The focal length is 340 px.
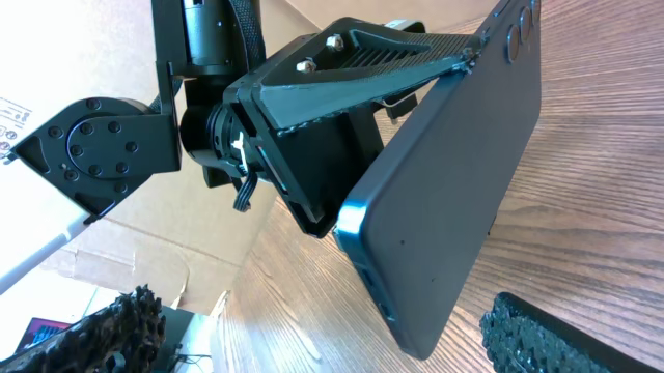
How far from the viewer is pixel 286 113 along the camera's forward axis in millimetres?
137

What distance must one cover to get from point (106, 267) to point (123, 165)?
702 millimetres

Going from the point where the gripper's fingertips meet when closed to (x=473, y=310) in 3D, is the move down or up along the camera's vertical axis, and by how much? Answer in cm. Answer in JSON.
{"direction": "down", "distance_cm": 8.2}

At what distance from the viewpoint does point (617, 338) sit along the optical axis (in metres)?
0.223

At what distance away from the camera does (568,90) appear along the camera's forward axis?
0.326 m

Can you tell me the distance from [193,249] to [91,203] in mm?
672

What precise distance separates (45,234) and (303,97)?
175 millimetres

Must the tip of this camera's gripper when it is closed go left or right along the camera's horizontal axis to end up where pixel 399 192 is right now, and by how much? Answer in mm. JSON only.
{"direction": "right", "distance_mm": 18}

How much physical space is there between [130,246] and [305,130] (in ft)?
2.518

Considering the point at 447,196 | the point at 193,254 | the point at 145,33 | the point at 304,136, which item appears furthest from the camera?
the point at 193,254

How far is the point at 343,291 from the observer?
1.580 ft

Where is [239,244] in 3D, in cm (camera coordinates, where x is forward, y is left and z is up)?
(86.2, 23.0, -15.1)

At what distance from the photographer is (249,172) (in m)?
0.199

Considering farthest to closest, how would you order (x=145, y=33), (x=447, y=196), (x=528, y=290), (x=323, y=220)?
1. (x=145, y=33)
2. (x=528, y=290)
3. (x=323, y=220)
4. (x=447, y=196)

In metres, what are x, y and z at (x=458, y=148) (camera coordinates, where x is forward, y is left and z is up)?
(0.106, -0.041, 0.011)

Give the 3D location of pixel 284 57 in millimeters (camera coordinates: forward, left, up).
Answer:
(138, 18, 53)

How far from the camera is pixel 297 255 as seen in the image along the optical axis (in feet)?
2.118

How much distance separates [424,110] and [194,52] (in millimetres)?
166

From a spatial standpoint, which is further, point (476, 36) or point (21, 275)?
point (21, 275)

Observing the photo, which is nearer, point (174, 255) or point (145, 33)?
point (145, 33)

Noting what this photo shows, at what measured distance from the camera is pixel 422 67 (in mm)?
111

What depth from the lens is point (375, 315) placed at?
412 millimetres

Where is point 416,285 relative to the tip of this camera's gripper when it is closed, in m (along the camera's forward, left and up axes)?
(0.002, -0.025, 0.006)

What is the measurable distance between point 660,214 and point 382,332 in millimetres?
276

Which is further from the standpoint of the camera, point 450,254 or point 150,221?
point 150,221

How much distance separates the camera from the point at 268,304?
0.658 meters

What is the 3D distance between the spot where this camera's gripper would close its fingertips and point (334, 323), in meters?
0.407
